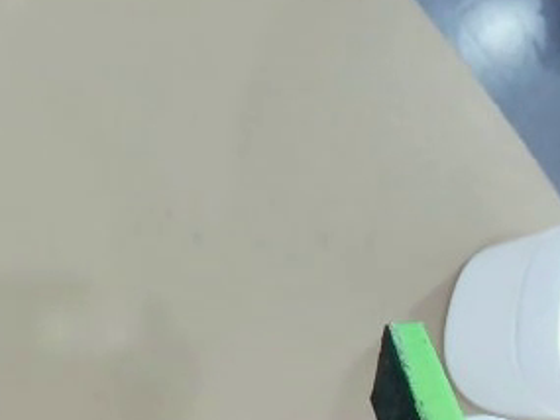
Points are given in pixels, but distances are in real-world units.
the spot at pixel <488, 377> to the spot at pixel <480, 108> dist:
8.9in
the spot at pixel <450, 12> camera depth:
68.7in
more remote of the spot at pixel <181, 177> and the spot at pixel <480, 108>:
The spot at pixel <480, 108>
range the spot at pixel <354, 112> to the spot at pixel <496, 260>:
6.1in
